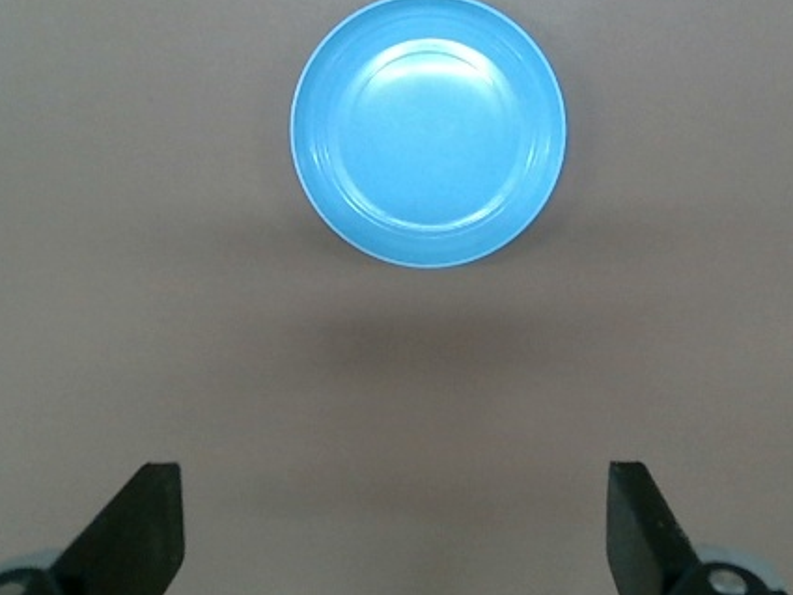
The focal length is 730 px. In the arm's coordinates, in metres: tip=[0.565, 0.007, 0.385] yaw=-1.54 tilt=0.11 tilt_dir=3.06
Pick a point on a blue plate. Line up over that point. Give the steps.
Blue plate: at (426, 110)
Going straight down, the gripper lands at: (434, 186)
Gap right in the image ≈ -0.006 m
Gap up in the image ≈ 0.056 m
Image right, in the arm's axes = (cos(yaw), sin(yaw)) = (cos(-1.54), sin(-1.54)) = (0.031, -1.000)
Image up, in the arm's axes = (-sin(yaw), cos(yaw)) = (1.000, 0.031)
Move = gap right × image right + gap up × image up = -0.006 × (0.031, -1.000) + 0.056 × (1.000, 0.031) = (0.056, 0.008) m
Goal = tip + move = (0.565, 0.007) + (0.056, 0.008) = (0.621, 0.015) m
Length of the move = √(0.056² + 0.008²) = 0.057 m
Lined up already (within 0.02 m)? 0.057 ≥ 0.02, so no
